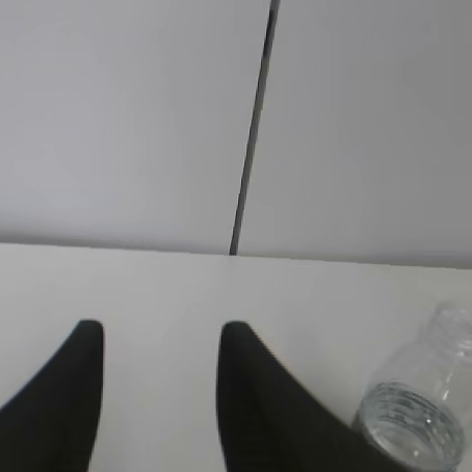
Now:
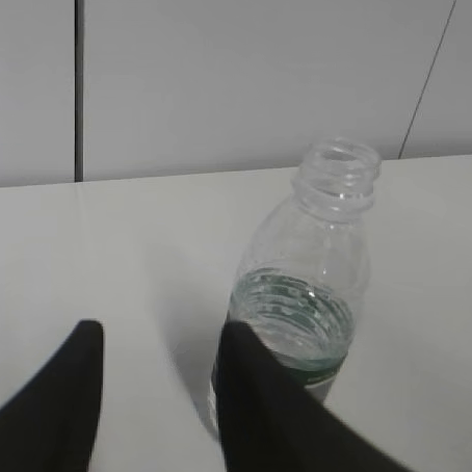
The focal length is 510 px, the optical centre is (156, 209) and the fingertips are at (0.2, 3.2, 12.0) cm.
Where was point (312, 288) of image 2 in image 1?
[433, 407]
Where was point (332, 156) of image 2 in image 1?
[456, 324]
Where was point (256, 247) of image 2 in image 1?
[387, 366]
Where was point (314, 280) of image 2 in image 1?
[435, 400]
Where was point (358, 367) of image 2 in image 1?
out of view
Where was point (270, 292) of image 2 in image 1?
[395, 402]
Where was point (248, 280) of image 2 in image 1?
[378, 389]
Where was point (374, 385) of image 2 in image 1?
out of view
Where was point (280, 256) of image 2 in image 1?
[407, 376]
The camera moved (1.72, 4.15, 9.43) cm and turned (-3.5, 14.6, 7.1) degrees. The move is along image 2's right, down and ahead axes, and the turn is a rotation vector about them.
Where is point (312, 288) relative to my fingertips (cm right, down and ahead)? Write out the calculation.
In image 1: (433, 407)
Lens distortion: small
With the camera's turn undone = (433, 407) rotated by (3.5, -14.6, -7.1) degrees = (296, 331)
Shift in y = 331 - 288 = 43 px
Pixels from centre = 331 - 209 = 122 px
Depth = (focal length · move down - pixels from centre · move ahead) / shift = (510 · 4.15 - 122 · 9.43) / 43 = (2116.5 - 1150.46) / 43 = 966.04 / 43 = 22.5 cm
Right of the camera = (x - centre x) · depth / focal length = (312 - 156) · 22.5 / 510 = 6.9 cm
Down from the camera = (y - centre y) · depth / focal length = (288 - 209) · 22.5 / 510 = 3.5 cm
From the fingertips = (right, down, depth) - fingertips = (6.9, 3.5, 22.5) - (0.2, 3.2, 12.0) = (6.7, 0.3, 10.5) cm
If I closed now, would that point be between the fingertips? no
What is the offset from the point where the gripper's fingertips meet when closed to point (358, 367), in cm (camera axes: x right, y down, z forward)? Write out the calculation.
In image 1: out of view, so can't triangulate
Estimated depth ≈ 32.8 cm
Right of the camera ≈ 12.8 cm
Down from the camera ≈ 10.1 cm
From the fingertips = (right, down, depth) - fingertips = (12.8, 10.1, 32.8) - (0.2, 3.2, 12.0) = (12.6, 6.9, 20.8) cm
If I closed now, would that point be between the fingertips? no
